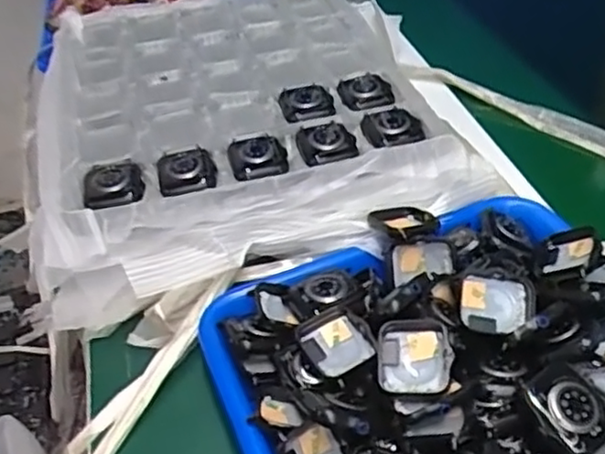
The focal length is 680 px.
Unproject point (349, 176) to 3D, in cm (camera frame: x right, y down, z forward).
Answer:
(3.1, -3.3, 44.6)

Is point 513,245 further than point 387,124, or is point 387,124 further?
point 387,124

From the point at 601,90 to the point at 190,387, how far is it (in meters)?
0.826

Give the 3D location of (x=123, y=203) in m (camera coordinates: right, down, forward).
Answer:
(-0.116, -0.015, 0.439)

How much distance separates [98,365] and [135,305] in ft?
0.188

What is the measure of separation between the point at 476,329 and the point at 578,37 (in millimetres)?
821

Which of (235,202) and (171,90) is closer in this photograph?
(235,202)

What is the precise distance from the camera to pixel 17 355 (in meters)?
1.087

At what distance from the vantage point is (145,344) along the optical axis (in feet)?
1.405

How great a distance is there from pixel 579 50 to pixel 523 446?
34.34 inches

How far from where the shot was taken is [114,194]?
44.6 cm

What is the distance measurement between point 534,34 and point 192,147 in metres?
0.745

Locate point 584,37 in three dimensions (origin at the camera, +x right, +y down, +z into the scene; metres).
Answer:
(0.432, -0.291, 1.039)

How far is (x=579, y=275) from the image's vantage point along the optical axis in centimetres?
39.9

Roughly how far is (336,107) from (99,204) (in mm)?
187

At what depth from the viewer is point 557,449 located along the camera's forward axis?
1.074 ft

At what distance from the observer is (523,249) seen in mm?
433

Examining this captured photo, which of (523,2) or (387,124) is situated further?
(523,2)

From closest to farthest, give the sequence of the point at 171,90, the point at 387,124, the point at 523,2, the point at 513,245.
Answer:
1. the point at 513,245
2. the point at 387,124
3. the point at 171,90
4. the point at 523,2

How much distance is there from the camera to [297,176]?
0.450 m

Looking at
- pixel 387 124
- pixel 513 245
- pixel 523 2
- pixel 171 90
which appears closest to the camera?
pixel 513 245

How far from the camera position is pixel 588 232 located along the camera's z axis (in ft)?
1.390

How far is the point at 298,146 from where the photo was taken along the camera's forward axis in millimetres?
475
